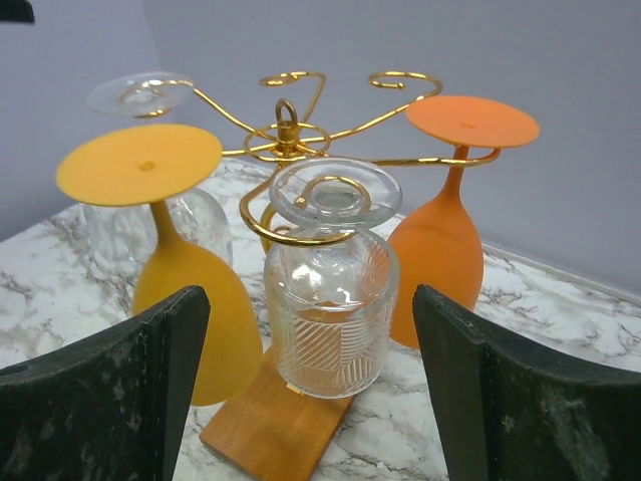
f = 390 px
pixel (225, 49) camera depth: 763 mm.
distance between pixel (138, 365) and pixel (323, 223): 85 mm.
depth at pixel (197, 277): 227 mm.
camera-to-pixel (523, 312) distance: 549 mm.
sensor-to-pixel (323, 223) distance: 156 mm.
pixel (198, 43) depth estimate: 791 mm.
